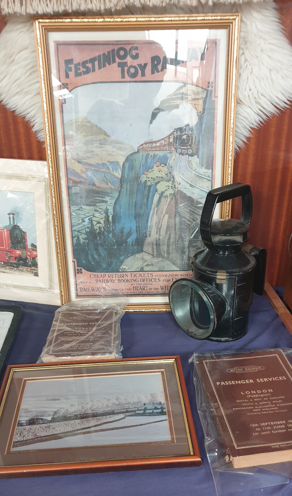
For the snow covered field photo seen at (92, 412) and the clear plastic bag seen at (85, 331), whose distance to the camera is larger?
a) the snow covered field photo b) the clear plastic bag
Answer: b
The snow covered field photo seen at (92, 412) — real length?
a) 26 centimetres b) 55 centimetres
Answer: a
